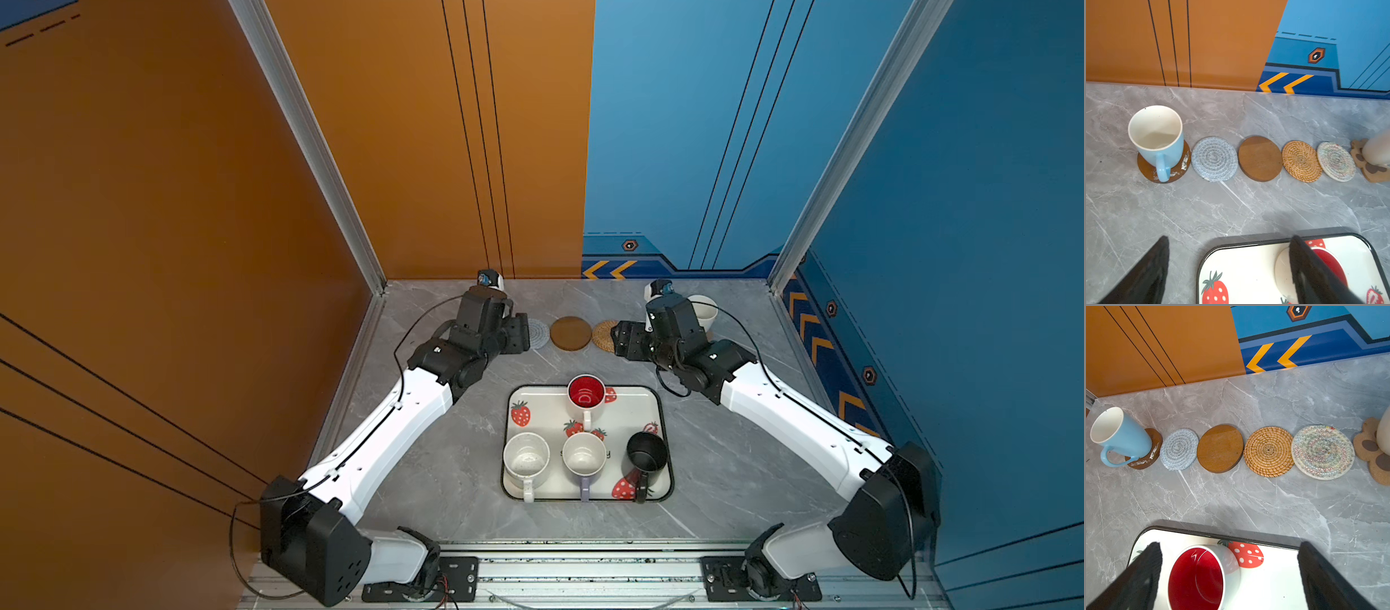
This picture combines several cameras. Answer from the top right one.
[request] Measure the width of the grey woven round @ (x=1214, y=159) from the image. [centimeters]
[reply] Probably around 10.6 centimeters.
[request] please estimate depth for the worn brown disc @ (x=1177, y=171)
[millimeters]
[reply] Approximately 358 millimeters.
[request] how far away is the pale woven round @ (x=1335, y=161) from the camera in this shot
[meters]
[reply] The pale woven round @ (x=1335, y=161) sits about 0.442 meters away.
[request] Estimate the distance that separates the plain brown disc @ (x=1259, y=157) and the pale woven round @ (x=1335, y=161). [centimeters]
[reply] It's about 20.8 centimeters.
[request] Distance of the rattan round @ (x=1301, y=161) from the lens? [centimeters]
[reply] I'd say 42.8 centimeters.
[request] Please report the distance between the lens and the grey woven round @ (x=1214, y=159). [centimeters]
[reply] Approximately 38.9 centimeters.
